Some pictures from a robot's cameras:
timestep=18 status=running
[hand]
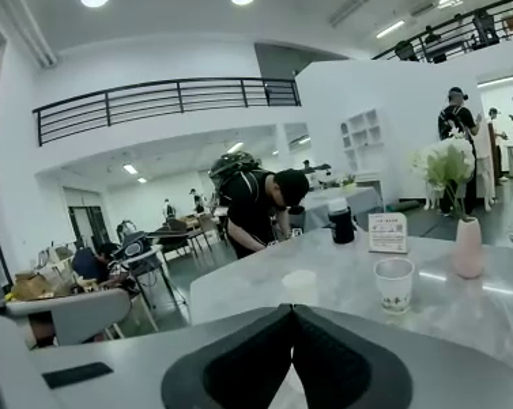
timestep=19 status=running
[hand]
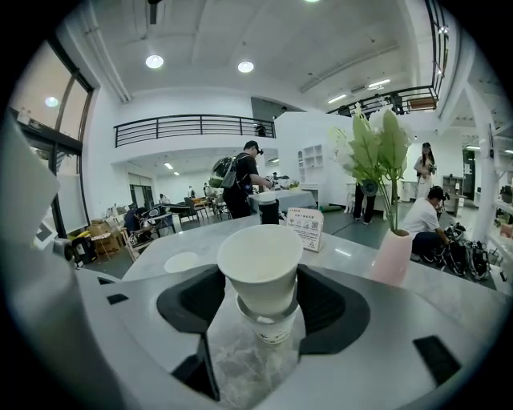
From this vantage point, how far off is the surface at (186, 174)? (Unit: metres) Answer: 4.68m
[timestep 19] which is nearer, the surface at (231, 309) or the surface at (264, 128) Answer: the surface at (231, 309)
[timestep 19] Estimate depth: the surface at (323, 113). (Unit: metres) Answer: 2.78m
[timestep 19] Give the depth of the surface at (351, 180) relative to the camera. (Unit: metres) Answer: 2.56m
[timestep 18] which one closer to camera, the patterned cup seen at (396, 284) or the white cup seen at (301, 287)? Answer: the patterned cup
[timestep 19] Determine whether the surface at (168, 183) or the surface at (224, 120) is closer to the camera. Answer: the surface at (224, 120)
